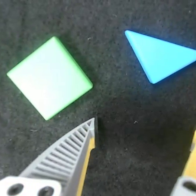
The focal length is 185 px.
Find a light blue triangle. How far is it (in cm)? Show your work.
Position in the image: (161, 55)
Edges: (153, 84), (165, 41)
Span in pixels = sqrt((165 - 153)^2 + (84 - 41)^2) = 45 px
Physical span ≈ 2.5 cm
Distance = focal length * physical span / span in pixels = 185 * 2.5 / 45 = 10.3 cm
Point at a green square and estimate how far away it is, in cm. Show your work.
Position in the image: (49, 77)
Edges: (30, 54), (69, 104)
Span in pixels = sqrt((69 - 30)^2 + (104 - 54)^2) = 63 px
Physical span ≈ 3.5 cm
Distance = focal length * physical span / span in pixels = 185 * 3.5 / 63 = 10.3 cm
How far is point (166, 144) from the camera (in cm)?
12.8
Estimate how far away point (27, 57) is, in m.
0.104
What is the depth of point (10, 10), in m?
0.106
